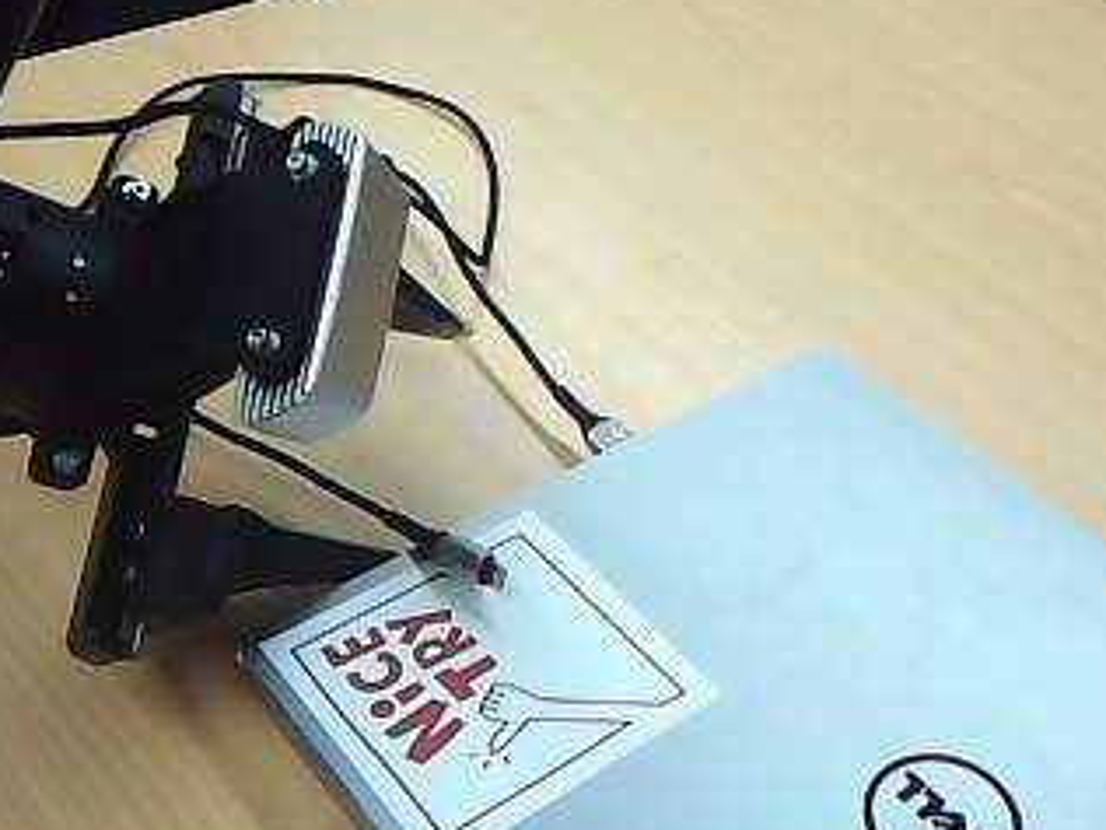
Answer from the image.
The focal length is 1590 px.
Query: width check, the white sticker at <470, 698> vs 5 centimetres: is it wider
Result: Yes
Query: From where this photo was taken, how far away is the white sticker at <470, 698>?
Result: 42.1 centimetres
